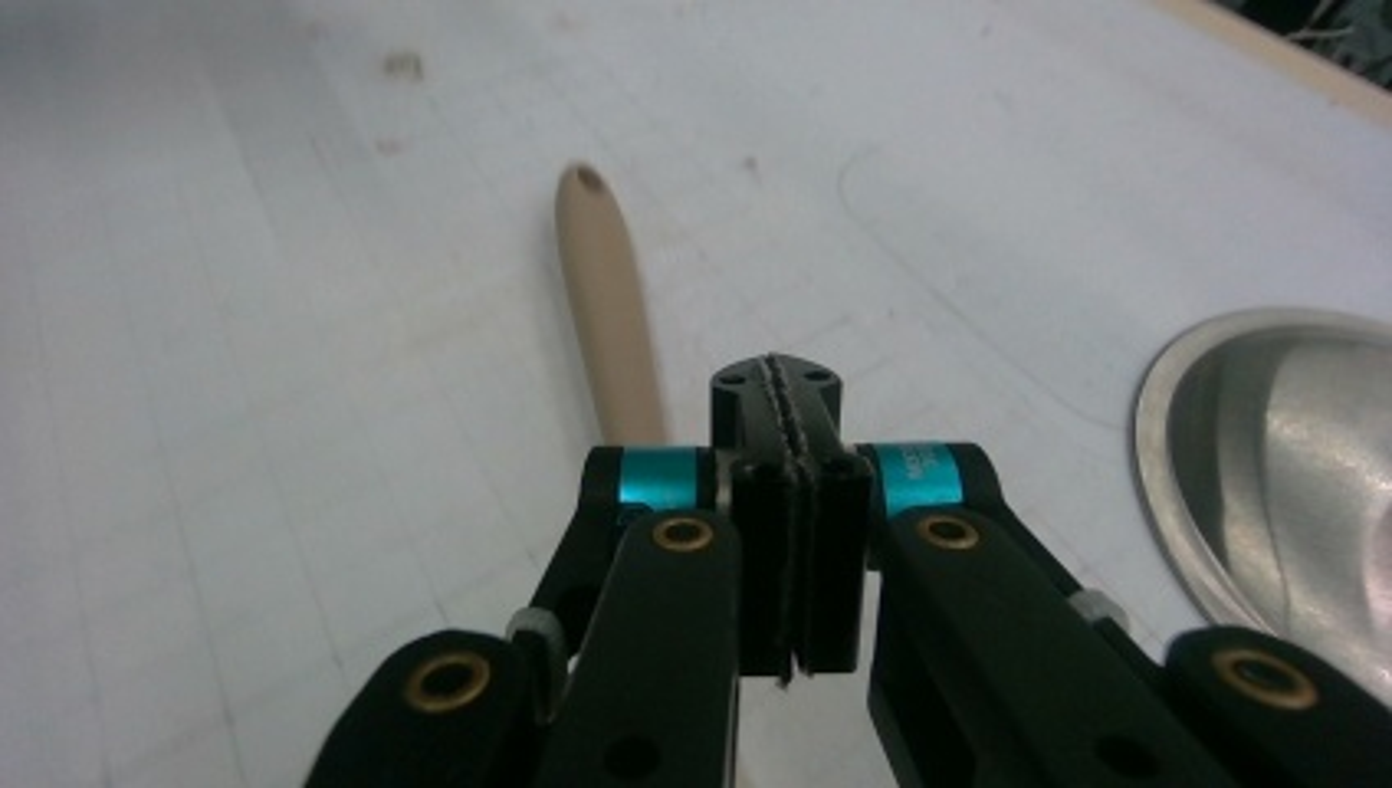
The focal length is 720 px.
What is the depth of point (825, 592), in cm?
7.7
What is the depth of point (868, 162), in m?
0.270
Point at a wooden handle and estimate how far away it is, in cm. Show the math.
Pixel: (605, 310)
Opposite edges: (572, 313), (642, 298)
Apparent span = √((642 - 572)² + (313 - 298)²) = 72 px
Actual span ≈ 2.3 cm
Distance = focal length · actual span / apparent span = 720 · 2.3 / 72 = 23.0 cm
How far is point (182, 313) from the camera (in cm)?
22.2
